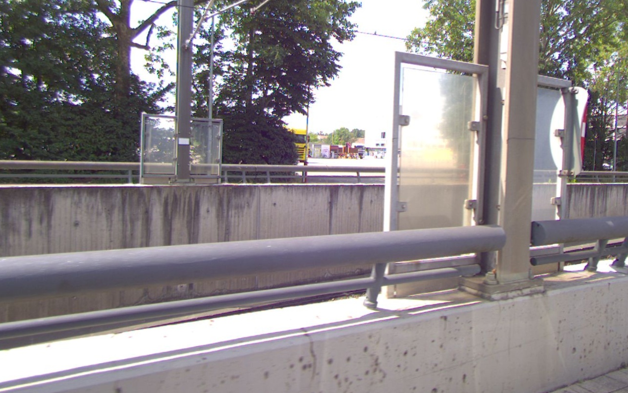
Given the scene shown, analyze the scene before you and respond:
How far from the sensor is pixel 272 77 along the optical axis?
21.8 meters

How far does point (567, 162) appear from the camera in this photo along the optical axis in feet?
10.6

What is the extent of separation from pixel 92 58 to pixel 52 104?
84.0 inches

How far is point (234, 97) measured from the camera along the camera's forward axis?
22.3 metres

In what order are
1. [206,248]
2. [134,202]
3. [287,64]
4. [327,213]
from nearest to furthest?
[134,202] → [206,248] → [327,213] → [287,64]

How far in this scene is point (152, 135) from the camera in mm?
19331

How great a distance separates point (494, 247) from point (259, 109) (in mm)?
19851

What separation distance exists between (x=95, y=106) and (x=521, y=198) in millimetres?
18579

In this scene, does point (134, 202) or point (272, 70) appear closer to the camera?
point (134, 202)

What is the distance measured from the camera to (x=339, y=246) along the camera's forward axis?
1148 centimetres

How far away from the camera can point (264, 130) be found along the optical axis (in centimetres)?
2232

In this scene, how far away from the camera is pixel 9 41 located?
18624 millimetres

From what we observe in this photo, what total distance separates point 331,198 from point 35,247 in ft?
19.4

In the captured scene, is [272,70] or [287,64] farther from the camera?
[287,64]

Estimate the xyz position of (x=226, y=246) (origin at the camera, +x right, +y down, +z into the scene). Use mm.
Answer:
(-1807, 990, 10157)

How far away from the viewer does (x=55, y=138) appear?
17618 millimetres

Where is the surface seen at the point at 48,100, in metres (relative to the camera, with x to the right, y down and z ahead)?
(-9.63, -3.37, 17.79)

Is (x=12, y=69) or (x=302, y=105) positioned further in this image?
(x=302, y=105)

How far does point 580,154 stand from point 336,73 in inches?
699

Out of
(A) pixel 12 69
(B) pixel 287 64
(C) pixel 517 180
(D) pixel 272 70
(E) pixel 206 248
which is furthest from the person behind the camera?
(B) pixel 287 64

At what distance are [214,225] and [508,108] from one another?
26.2 feet

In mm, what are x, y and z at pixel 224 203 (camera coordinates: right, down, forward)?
(-1829, 125, 10014)

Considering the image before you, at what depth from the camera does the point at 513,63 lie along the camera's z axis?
2.66 m
